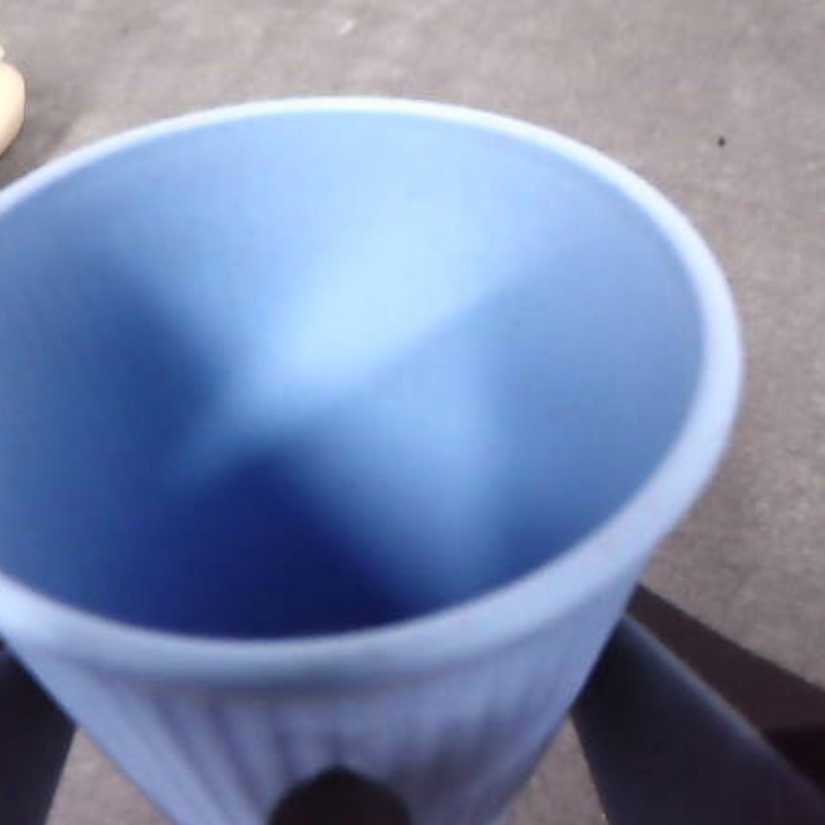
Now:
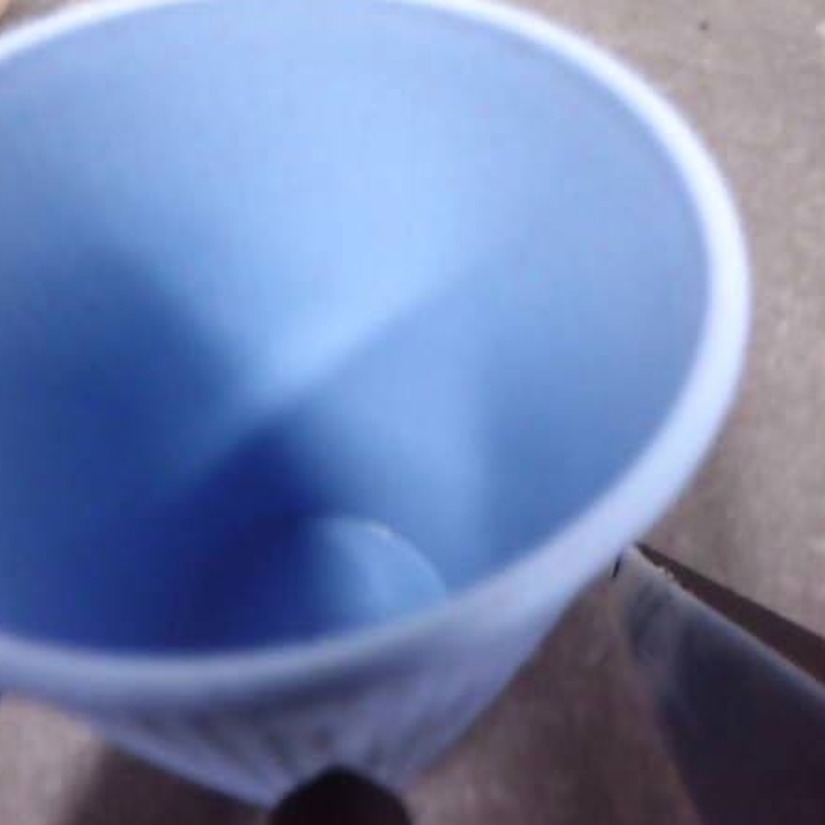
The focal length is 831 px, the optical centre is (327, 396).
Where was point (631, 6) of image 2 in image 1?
[646, 118]
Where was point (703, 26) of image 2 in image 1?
[720, 142]
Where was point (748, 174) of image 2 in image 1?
[766, 321]
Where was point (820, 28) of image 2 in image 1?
out of view
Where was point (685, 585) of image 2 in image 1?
on the gripper
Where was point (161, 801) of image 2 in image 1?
out of view
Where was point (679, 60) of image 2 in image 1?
[695, 183]
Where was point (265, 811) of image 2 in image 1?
out of view
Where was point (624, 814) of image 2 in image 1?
out of view
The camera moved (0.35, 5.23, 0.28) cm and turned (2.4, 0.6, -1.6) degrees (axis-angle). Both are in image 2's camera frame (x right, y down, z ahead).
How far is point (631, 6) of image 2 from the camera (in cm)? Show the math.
In image 1: (646, 118)
Lens distortion: small
Corrected for the turn = (646, 118) rotated by (-2.4, -0.6, 1.6) degrees = (639, 166)
Disparity in y = 166 - 6 = 160 px
Pixels from centre = 166 - 396 = -230 px
Depth = (focal length * move down - pixels from centre * move ahead) / disparity = (831 * 5.23 - (-230) * 0.28) / 160 = (4346.13 - (-64.4)) / 160 = 4410.53 / 160 = 27.6 cm
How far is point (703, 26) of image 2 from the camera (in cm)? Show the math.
In image 1: (720, 142)
Lens distortion: small
Corrected for the turn = (720, 142) rotated by (-2.4, -0.6, 1.6) degrees = (711, 191)
Disparity in y = 191 - 26 = 165 px
Pixels from centre = 191 - 396 = -205 px
Depth = (focal length * move down - pixels from centre * move ahead) / disparity = (831 * 5.23 - (-205) * 0.28) / 165 = (4346.13 - (-57.4)) / 165 = 4403.53 / 165 = 26.7 cm
